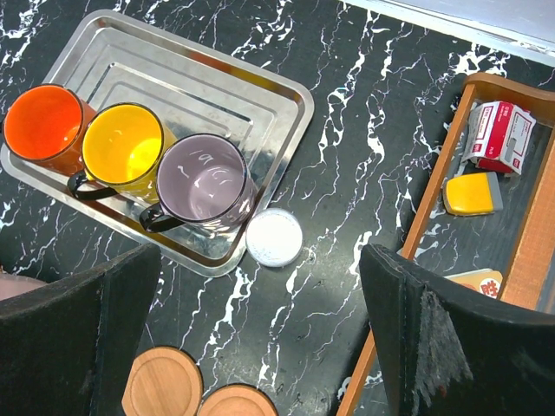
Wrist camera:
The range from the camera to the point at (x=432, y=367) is 0.085 m.
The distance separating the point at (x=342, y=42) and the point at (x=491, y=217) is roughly 0.280 m.
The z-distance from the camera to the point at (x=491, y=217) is 0.377 m.
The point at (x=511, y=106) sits 0.362 m from the camera.
